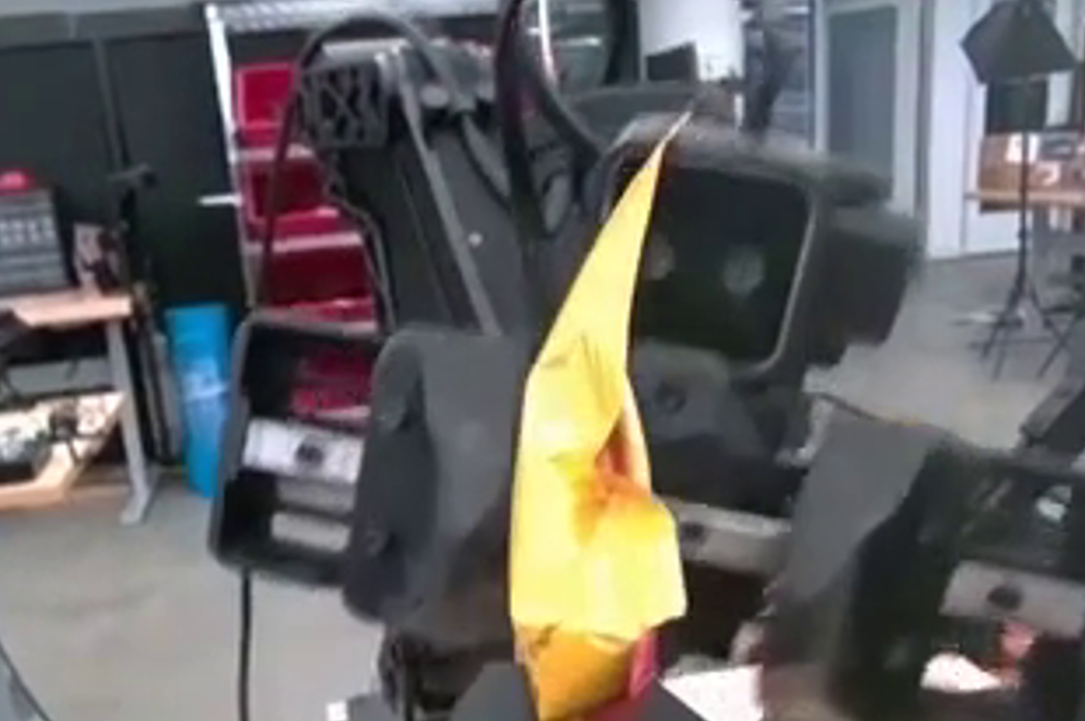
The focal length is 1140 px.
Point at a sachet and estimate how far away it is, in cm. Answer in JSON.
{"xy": [586, 519], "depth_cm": 9.5}
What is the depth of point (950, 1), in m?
4.656
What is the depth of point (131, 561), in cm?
359.5
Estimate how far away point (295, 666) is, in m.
2.787
